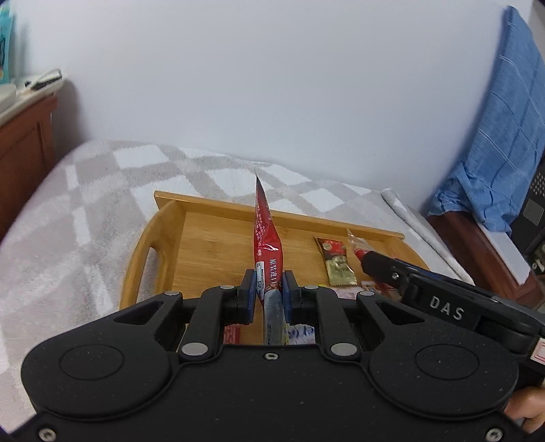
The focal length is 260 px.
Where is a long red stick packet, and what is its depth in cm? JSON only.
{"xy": [267, 246], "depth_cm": 16.6}
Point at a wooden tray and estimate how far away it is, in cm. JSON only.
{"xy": [201, 240], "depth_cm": 27.3}
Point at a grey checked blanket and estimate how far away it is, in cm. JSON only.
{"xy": [65, 254], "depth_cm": 20.8}
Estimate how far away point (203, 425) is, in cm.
3.5
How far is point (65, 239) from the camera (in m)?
0.222
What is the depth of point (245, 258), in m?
0.274
